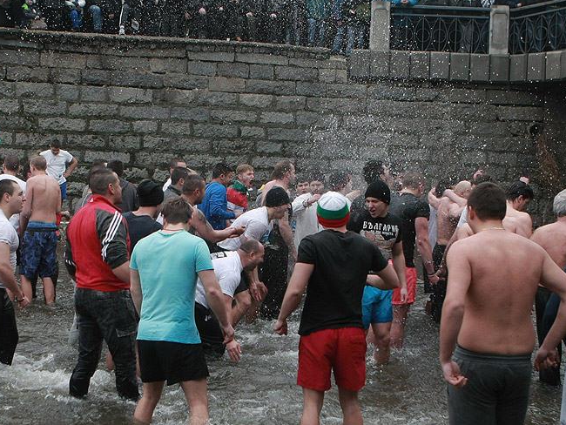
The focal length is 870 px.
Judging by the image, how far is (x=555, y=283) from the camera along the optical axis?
456 centimetres

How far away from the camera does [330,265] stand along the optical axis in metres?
5.20

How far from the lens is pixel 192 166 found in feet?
55.6

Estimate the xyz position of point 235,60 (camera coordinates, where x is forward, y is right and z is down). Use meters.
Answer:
(17.21, -0.94, -3.01)

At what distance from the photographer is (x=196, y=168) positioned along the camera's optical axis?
668 inches

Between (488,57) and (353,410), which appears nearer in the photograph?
(353,410)

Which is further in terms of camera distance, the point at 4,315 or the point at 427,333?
the point at 427,333

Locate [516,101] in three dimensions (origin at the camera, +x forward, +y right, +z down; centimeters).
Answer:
(1789, 473, -225)

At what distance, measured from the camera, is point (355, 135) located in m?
17.4

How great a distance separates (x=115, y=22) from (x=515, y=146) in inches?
331

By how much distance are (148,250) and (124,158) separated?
1159 centimetres

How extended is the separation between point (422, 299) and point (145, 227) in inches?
228

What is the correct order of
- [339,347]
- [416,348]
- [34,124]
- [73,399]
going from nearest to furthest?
[339,347] → [73,399] → [416,348] → [34,124]

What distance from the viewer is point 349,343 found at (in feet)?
17.1

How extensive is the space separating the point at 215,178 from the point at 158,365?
4669 mm

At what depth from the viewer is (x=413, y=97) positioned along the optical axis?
1757 cm

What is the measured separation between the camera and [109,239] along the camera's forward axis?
228 inches

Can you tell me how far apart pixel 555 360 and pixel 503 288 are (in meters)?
0.97

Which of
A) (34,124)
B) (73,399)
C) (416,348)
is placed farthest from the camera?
(34,124)

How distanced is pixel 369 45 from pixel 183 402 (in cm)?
1280

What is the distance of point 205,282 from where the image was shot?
5200 mm

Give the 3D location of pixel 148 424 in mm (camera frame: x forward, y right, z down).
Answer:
(5527, -861, 1358)

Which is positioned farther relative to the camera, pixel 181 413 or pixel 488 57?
pixel 488 57
